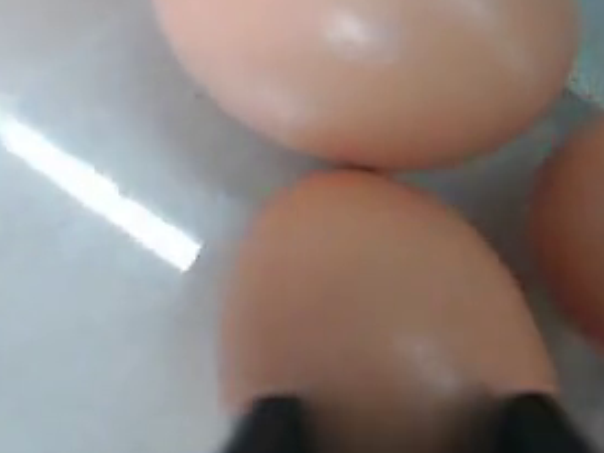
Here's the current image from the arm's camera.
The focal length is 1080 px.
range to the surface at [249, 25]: 13 centimeters.
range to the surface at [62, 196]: 15 centimeters.
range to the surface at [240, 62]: 13 centimeters.
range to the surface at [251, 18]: 13 centimeters.
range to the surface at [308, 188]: 14 centimeters.
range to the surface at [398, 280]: 12 centimeters.
